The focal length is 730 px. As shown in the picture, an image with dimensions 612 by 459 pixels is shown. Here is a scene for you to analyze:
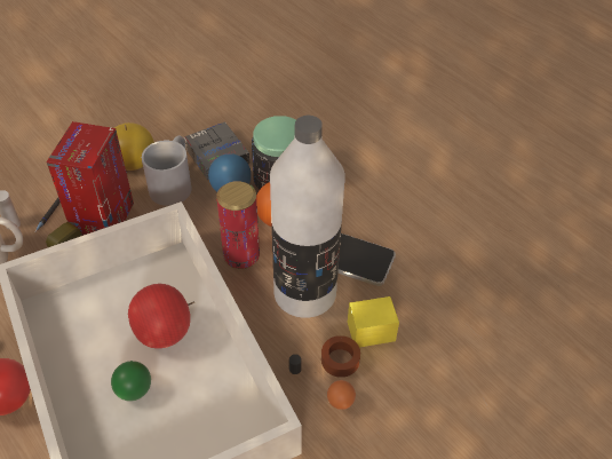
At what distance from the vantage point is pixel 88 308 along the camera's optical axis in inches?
39.63

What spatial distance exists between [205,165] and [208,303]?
251 mm

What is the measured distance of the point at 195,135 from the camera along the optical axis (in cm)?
120.3

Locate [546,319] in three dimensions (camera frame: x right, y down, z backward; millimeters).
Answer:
(329, 124, -1008)

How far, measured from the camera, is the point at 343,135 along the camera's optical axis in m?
1.247

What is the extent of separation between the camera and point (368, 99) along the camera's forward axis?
131.1cm

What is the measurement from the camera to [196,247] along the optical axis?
0.994 metres

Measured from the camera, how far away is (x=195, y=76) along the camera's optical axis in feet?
4.425

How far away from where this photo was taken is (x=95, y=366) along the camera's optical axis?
3.110ft

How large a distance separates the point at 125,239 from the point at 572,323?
2.061 ft

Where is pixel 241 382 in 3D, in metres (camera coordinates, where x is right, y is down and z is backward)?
(-0.082, 0.195, -0.936)

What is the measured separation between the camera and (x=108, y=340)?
38.34 inches

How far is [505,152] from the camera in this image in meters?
1.224

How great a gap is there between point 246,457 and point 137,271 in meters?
0.351

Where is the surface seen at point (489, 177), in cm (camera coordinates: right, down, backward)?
(29.6, -8.3, -118.5)

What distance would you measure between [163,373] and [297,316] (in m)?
0.195
